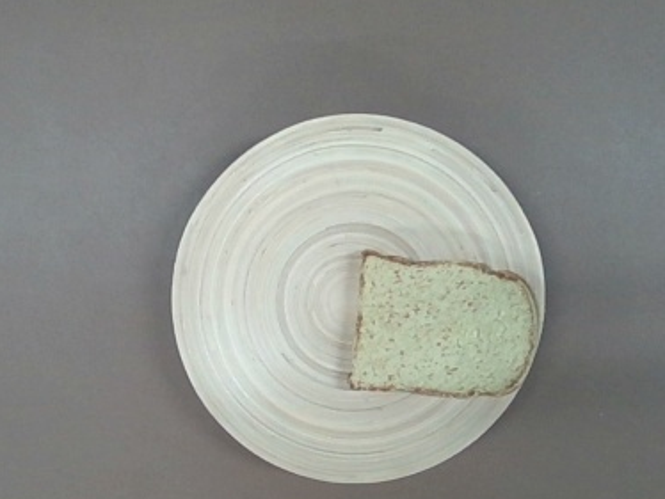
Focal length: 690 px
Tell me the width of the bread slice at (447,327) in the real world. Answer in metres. 0.14
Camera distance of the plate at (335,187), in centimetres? 57
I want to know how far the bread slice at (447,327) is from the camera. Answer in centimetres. 56
